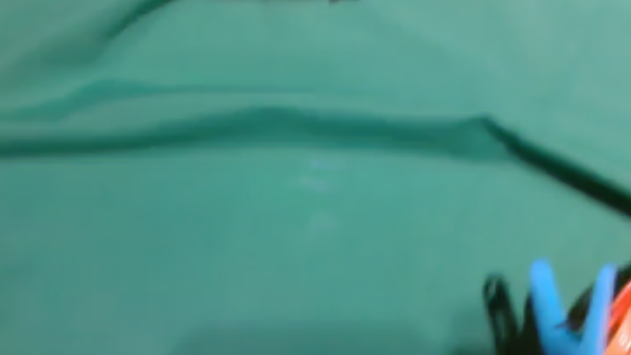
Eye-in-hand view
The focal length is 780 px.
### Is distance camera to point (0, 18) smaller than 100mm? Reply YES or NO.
NO

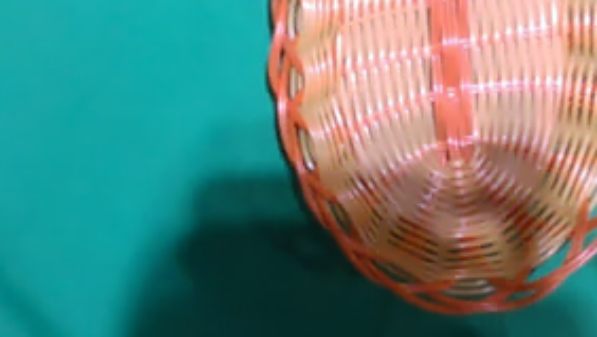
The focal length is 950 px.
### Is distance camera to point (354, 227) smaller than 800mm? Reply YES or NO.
YES

